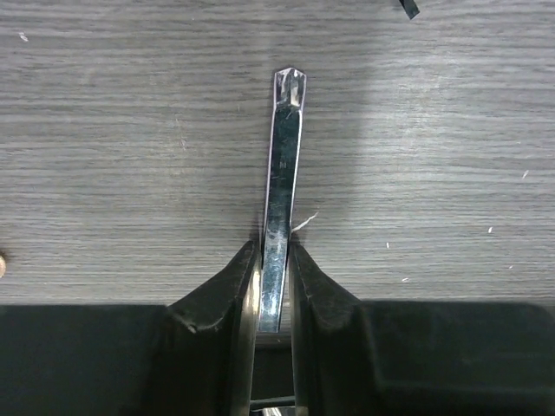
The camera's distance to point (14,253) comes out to 15.4 cm.
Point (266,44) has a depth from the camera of 10.3 cm.
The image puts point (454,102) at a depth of 11.2 cm.
